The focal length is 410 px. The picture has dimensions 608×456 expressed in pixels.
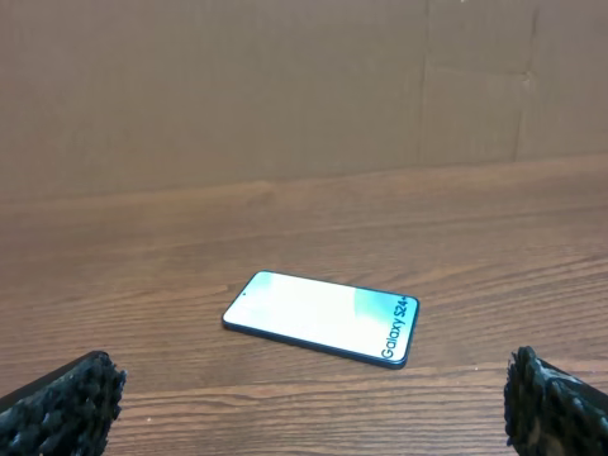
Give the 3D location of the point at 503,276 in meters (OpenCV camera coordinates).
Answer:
(0.188, 0.046, 0.379)

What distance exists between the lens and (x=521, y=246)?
0.416 metres

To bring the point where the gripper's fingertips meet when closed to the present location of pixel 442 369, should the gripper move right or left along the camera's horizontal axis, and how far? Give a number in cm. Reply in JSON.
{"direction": "right", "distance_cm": 9.9}

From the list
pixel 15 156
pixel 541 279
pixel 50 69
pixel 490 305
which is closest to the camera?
pixel 490 305

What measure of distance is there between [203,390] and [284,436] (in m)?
0.074

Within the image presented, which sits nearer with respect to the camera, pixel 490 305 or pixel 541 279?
pixel 490 305

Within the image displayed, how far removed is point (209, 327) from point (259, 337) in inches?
1.89

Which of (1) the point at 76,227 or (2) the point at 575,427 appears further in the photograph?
(1) the point at 76,227

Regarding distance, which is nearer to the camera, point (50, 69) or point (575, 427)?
point (575, 427)

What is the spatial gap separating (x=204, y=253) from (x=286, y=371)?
0.655 feet

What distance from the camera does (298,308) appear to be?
35.6cm

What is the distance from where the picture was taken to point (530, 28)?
528mm

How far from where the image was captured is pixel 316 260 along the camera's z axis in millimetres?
433

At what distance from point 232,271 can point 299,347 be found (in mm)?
133

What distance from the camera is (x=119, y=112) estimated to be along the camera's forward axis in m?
0.579

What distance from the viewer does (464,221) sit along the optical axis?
47.2 cm

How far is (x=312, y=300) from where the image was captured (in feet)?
1.190

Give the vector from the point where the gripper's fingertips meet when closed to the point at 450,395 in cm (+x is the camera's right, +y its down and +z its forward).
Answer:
(9.8, 8.1, 18.2)

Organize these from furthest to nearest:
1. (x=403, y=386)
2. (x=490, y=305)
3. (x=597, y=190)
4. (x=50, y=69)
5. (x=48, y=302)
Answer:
1. (x=50, y=69)
2. (x=597, y=190)
3. (x=48, y=302)
4. (x=490, y=305)
5. (x=403, y=386)

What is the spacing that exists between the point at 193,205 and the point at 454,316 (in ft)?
1.245

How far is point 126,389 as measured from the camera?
0.310 m

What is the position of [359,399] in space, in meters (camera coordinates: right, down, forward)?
(0.038, 0.119, 0.283)

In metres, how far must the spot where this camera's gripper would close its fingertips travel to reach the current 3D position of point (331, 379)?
0.219

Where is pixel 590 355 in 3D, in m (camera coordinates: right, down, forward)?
(0.210, 0.093, 0.292)

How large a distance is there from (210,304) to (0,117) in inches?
17.68

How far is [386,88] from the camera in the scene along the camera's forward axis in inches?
22.24

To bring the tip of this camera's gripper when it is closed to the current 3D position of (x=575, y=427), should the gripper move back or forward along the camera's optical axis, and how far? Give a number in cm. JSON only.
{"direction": "back", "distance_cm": 2.5}
